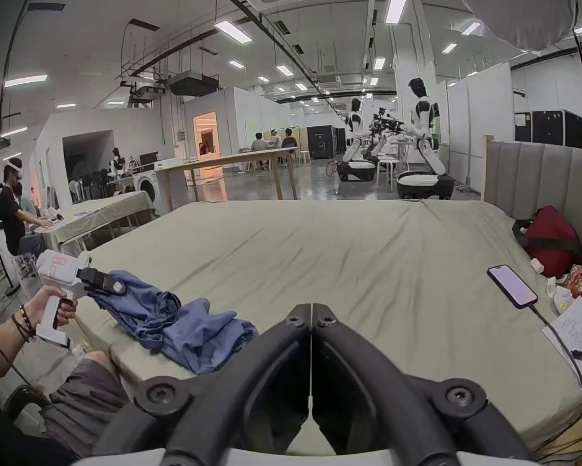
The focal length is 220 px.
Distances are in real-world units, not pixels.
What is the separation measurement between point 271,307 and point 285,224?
1.686ft

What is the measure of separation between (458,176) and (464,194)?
612 millimetres

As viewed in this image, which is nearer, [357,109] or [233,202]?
[233,202]

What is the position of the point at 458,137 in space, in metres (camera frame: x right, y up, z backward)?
(2.723, 1.533, -2.593)

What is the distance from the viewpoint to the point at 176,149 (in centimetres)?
701.2

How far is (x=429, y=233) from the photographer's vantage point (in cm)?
66.6

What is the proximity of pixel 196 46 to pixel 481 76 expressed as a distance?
344.14 inches

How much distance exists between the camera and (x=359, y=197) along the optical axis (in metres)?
2.900

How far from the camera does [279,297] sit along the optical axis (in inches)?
19.26

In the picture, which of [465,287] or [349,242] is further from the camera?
[349,242]

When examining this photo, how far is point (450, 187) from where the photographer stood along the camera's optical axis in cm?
202.6

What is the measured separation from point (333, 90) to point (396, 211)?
28.090ft

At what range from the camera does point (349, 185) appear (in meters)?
3.730

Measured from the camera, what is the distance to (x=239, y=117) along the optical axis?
6649mm

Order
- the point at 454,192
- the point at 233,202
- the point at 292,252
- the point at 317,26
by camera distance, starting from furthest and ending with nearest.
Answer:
1. the point at 317,26
2. the point at 454,192
3. the point at 233,202
4. the point at 292,252

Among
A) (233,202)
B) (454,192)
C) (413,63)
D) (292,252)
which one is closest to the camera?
(292,252)

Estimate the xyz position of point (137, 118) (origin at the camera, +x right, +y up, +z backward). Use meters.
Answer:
(-5.538, 3.812, -5.723)

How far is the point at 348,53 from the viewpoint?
6361mm

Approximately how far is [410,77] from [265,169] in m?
5.274

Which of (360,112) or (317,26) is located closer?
(360,112)

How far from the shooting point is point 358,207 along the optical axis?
104.3 centimetres

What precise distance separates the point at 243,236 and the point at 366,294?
0.547 metres

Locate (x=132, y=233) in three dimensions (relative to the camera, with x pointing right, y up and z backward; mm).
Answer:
(-935, -20, -1067)
